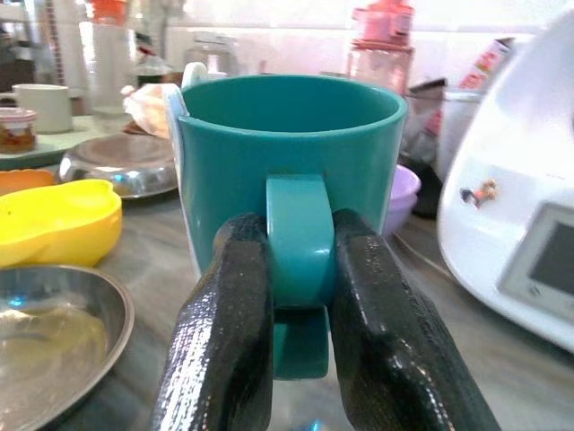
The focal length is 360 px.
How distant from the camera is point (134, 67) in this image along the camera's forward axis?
695mm

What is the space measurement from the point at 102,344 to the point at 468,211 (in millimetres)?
288

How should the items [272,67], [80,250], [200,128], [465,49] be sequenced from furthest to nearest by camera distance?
[272,67]
[465,49]
[80,250]
[200,128]

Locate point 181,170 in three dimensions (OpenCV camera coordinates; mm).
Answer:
(-33, -12, 113)

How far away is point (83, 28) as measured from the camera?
654 millimetres

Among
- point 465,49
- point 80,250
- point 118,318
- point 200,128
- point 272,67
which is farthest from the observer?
point 272,67

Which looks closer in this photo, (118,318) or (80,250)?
(118,318)

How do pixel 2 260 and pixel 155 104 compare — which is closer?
pixel 2 260

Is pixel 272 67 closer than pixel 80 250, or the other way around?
pixel 80 250

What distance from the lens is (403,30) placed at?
0.40 meters

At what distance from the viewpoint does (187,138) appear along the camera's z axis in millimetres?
99

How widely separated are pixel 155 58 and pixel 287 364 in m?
0.83

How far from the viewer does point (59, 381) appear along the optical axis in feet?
0.64

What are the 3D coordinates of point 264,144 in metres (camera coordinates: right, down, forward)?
(-0.006, -0.016, 0.086)

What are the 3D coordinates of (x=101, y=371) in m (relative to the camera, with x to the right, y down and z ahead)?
(-0.091, 0.079, 0.177)

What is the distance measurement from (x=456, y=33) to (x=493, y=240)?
14.31 inches

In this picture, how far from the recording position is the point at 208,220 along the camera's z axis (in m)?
0.11

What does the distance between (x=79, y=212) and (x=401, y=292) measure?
0.35m

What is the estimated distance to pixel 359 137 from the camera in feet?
0.30

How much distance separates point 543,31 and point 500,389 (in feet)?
1.05

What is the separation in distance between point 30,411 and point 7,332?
71mm

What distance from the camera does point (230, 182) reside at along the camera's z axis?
0.10 metres

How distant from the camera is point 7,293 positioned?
23.9 cm
